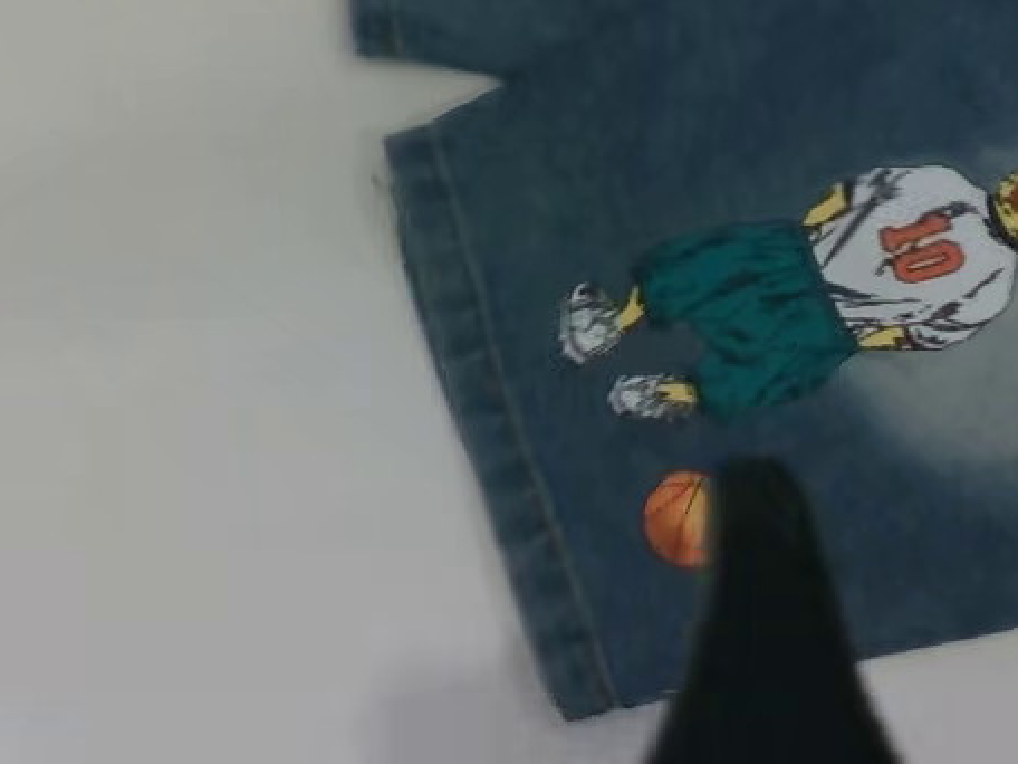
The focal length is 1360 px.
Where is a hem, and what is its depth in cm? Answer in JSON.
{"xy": [440, 273], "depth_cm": 40.2}
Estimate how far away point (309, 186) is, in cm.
41.6
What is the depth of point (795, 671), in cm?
9.1
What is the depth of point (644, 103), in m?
0.410
